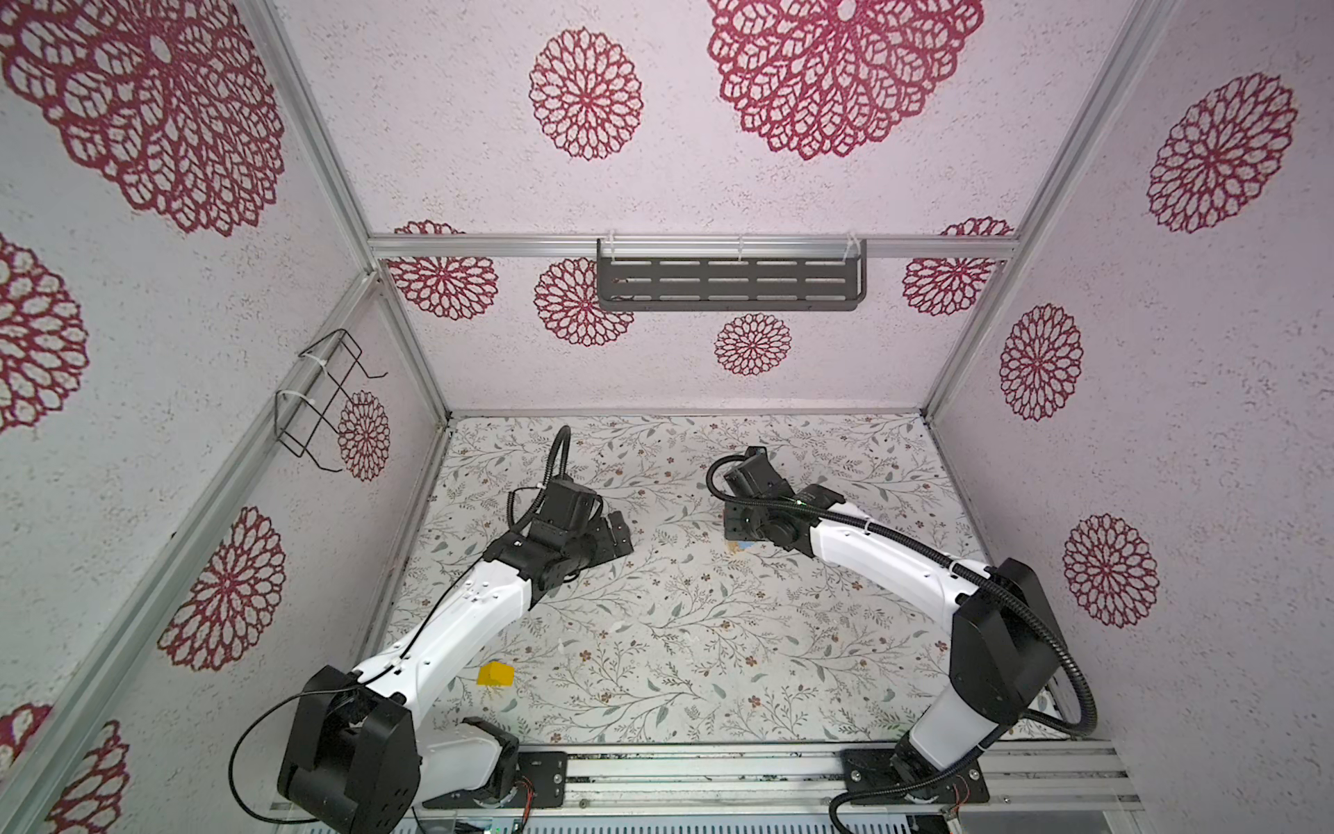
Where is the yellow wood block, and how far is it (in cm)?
(495, 673), 84.6 cm
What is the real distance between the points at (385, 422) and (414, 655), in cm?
73.0
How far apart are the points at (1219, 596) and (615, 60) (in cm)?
106.8
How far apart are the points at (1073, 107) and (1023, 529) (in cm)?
70.2
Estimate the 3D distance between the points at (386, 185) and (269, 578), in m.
0.658
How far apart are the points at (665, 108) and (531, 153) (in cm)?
22.9
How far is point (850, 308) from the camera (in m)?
0.960
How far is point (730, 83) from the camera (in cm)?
77.4
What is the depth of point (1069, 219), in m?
0.869
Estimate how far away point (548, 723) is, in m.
0.808
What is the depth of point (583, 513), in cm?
66.7
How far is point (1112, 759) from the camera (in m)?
0.780
